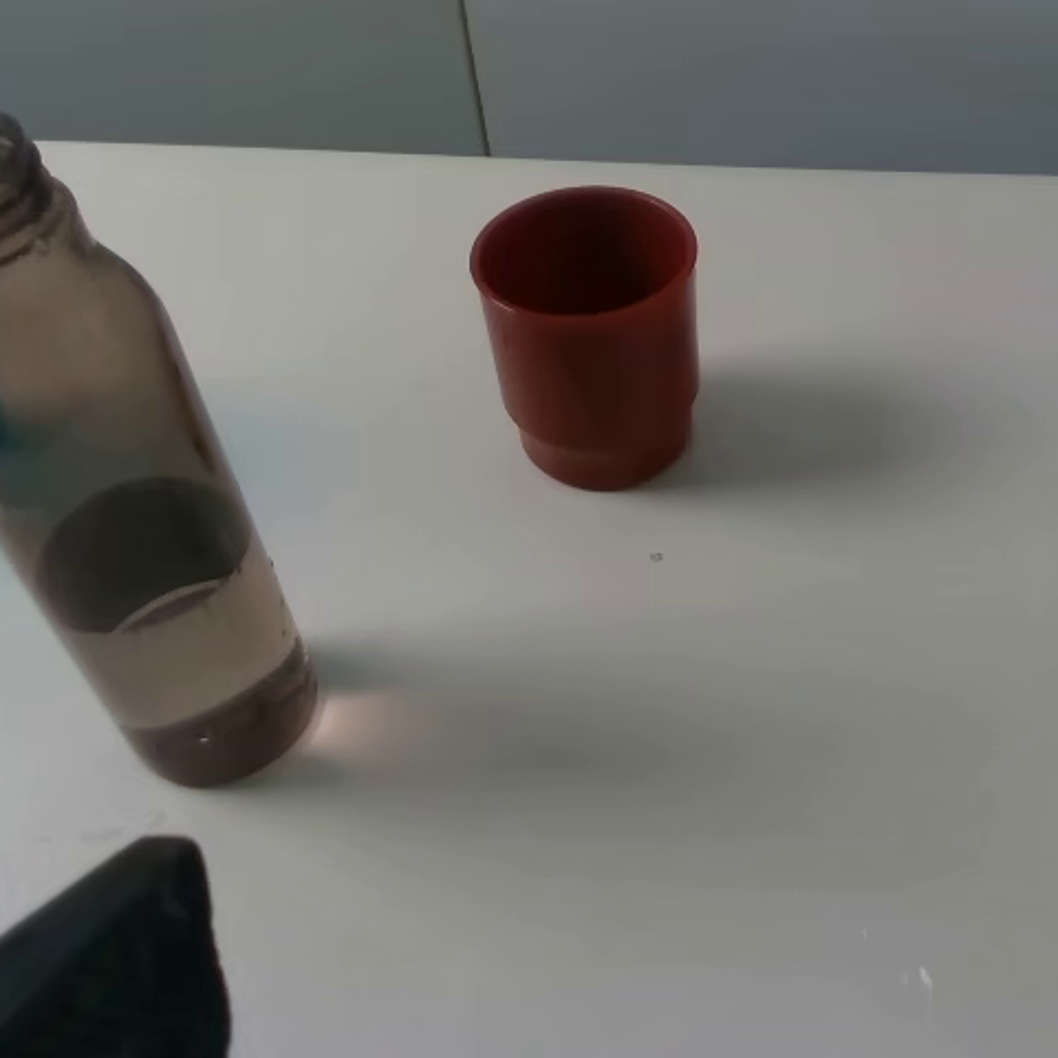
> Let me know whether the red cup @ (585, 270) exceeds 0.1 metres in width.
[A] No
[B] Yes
A
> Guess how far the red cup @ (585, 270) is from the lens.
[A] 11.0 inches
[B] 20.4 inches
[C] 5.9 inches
B
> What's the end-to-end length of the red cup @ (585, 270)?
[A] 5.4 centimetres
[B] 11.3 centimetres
B
